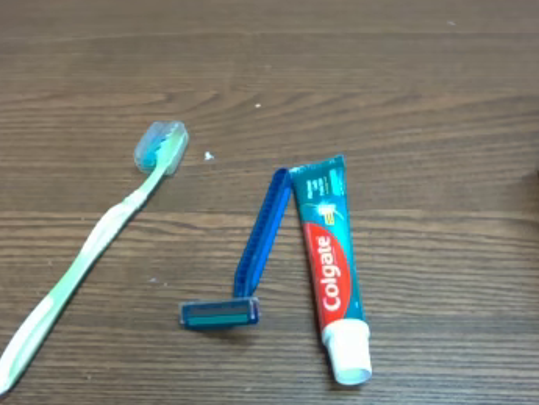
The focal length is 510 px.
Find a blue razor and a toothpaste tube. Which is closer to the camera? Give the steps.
Blue razor: pixel (228, 313), depth ≈ 24.0 cm
Toothpaste tube: pixel (319, 179), depth ≈ 29.4 cm
Depths: 24.0 < 29.4
Answer: blue razor
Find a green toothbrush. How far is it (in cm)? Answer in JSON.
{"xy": [163, 144], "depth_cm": 31.4}
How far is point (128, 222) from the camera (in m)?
0.290
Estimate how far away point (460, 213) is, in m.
0.293
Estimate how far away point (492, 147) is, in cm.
32.9
